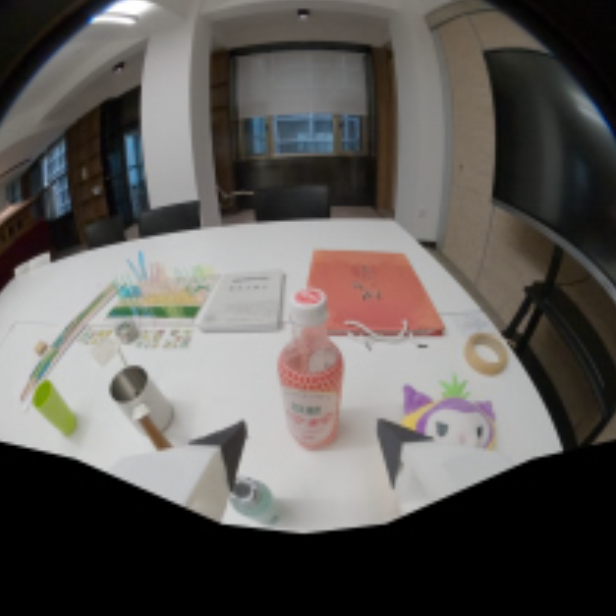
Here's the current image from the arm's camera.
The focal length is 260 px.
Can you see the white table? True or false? true
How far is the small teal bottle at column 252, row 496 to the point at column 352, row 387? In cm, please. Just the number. 26.1
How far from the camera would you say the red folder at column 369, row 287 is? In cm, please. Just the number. 61.0
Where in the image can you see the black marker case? not in this picture
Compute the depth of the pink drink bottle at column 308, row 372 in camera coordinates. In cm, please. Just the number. 21.9
